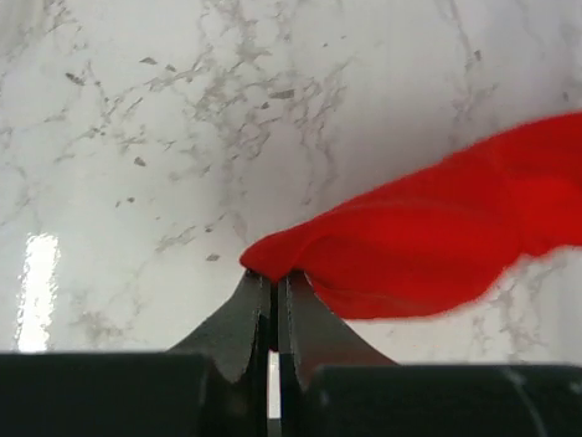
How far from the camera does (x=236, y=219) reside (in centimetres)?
43.9

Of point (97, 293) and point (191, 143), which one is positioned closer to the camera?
point (97, 293)

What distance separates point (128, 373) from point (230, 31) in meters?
0.46

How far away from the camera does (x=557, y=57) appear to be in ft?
1.90

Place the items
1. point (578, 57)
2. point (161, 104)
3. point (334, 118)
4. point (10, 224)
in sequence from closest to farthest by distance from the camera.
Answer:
point (10, 224), point (161, 104), point (334, 118), point (578, 57)

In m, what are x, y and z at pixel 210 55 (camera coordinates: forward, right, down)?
(0.442, -0.074, -0.150)

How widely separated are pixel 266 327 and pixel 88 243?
343mm

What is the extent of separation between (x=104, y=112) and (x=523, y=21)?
48.0 centimetres

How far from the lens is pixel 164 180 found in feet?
1.38

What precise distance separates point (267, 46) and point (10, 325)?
0.33 metres

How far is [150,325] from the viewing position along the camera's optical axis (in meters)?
0.41

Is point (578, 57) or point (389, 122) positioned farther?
point (578, 57)

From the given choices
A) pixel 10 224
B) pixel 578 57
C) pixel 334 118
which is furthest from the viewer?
pixel 578 57

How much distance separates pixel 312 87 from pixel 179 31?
13.4 cm

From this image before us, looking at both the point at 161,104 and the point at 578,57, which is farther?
the point at 578,57

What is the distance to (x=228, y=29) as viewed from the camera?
0.45 meters

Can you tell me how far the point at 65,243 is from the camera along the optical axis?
39.2 cm

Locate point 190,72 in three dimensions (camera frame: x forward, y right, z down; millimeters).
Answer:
(435, -91, -132)

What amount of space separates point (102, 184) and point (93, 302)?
98 mm

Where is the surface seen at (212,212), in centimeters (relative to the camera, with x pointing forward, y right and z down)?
(43.2, -7.0, -0.5)

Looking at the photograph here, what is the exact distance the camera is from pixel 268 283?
0.393ft

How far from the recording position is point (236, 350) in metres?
0.08

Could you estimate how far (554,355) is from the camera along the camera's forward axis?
54.1 cm
